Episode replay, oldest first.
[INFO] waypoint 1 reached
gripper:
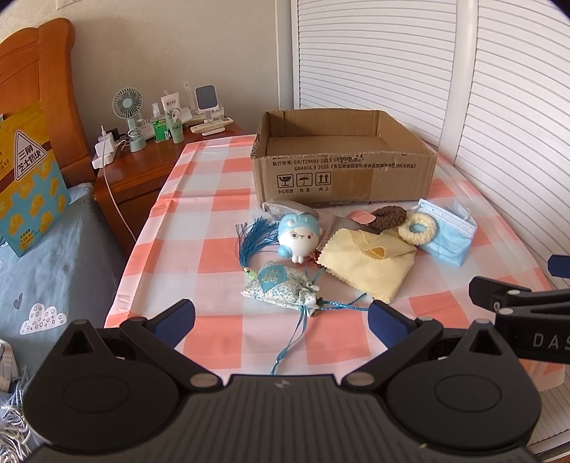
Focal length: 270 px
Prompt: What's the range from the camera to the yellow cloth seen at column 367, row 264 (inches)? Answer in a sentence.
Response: I'd estimate 10.1 inches.

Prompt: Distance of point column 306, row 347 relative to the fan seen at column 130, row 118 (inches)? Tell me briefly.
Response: roughly 32.5 inches

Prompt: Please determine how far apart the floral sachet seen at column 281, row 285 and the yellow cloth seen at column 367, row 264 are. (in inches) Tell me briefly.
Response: roughly 3.5 inches

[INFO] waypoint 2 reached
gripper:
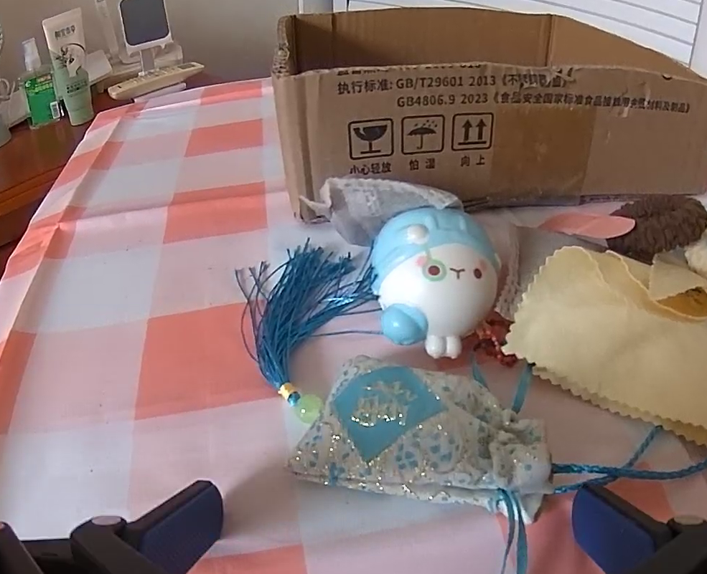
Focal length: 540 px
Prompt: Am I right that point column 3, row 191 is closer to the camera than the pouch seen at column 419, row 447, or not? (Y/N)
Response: N.

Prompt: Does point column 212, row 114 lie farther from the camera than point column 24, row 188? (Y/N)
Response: N.

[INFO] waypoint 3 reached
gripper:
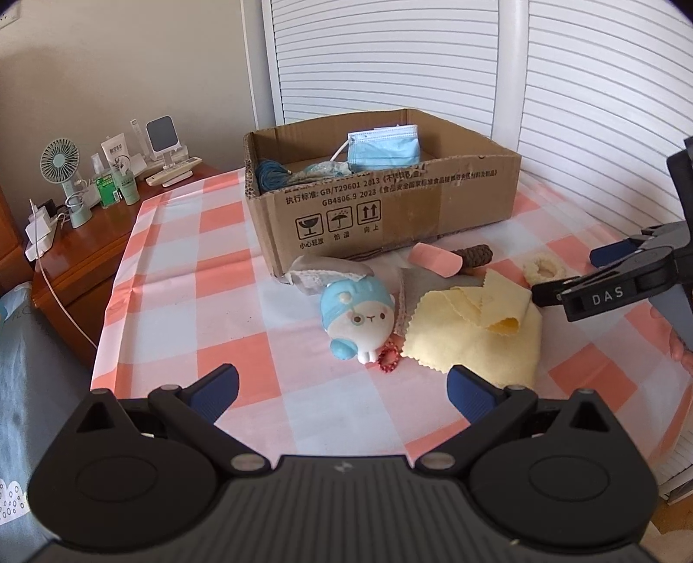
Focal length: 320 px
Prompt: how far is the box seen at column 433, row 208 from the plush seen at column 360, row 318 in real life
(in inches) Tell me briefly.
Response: Just about 5.5 inches.

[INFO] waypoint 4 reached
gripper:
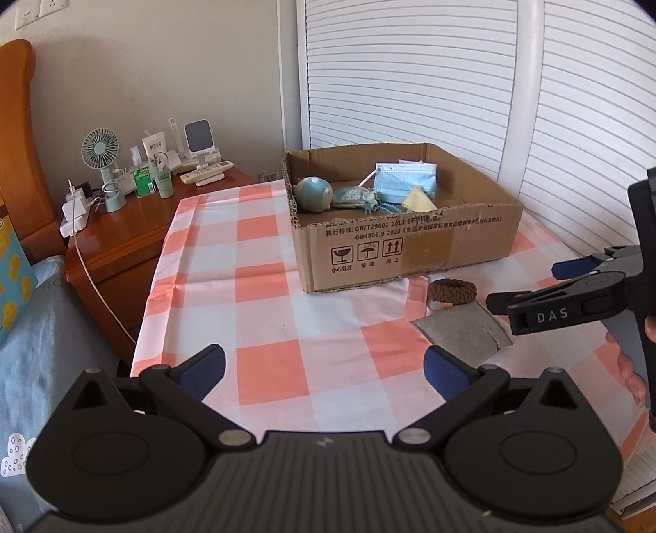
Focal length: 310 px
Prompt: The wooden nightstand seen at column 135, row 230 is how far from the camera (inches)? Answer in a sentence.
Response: I'd estimate 21.0 inches.

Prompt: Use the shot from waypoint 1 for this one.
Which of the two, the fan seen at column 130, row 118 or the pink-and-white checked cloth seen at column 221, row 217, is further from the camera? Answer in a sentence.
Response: I'd go with the fan.

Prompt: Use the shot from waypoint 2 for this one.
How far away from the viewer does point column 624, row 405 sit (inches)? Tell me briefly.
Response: Looks like 6.4 inches.

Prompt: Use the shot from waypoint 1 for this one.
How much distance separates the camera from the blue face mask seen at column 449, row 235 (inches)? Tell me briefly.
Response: Roughly 10.6 inches.

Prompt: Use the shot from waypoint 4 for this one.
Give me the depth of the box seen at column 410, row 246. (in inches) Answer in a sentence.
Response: I'd say 11.3 inches.

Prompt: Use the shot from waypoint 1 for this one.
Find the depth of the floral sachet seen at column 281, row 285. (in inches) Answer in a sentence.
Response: It's roughly 9.6 inches from the lens.

